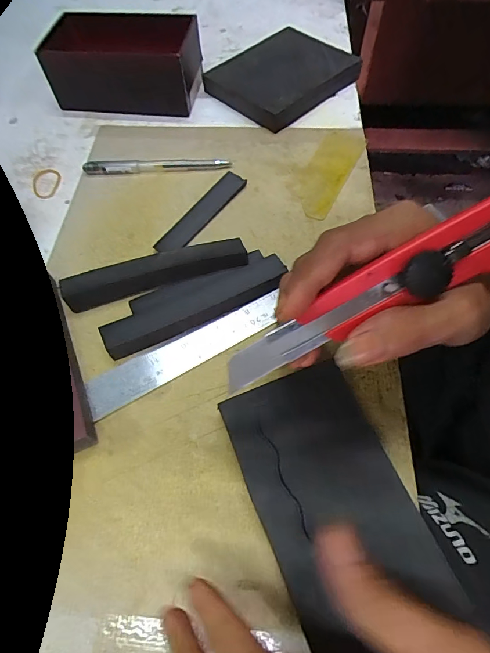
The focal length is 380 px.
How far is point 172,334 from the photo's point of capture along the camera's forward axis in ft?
0.934

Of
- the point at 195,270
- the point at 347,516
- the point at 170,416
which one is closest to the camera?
the point at 347,516

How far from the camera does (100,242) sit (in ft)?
1.104

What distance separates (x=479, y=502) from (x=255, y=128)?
41.0 centimetres

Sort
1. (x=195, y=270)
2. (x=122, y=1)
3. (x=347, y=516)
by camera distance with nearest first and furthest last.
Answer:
1. (x=347, y=516)
2. (x=195, y=270)
3. (x=122, y=1)

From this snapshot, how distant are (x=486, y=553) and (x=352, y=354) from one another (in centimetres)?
22.2

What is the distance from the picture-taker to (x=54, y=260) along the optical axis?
32.7cm

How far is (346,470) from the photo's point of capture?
0.704 ft

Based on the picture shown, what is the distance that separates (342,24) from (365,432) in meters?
0.567

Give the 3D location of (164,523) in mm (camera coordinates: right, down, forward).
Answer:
(-47, 116, 225)

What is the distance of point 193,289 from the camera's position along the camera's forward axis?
29.9 centimetres

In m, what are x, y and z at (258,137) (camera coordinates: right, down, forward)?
(0.014, -0.200, 0.403)

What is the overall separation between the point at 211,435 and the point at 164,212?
213mm

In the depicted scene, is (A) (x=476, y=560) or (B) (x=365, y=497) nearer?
(B) (x=365, y=497)

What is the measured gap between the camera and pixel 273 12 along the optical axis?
22.32 inches

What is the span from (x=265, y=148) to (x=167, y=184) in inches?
4.25

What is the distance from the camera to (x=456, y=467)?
328 millimetres

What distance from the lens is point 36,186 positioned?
0.381 meters

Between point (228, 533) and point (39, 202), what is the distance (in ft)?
1.117

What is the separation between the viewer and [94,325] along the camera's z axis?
29.4 cm

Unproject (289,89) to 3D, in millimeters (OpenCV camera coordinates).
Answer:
(51, -272, 434)

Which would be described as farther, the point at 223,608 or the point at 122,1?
the point at 122,1

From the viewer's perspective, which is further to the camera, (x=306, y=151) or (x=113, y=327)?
(x=306, y=151)
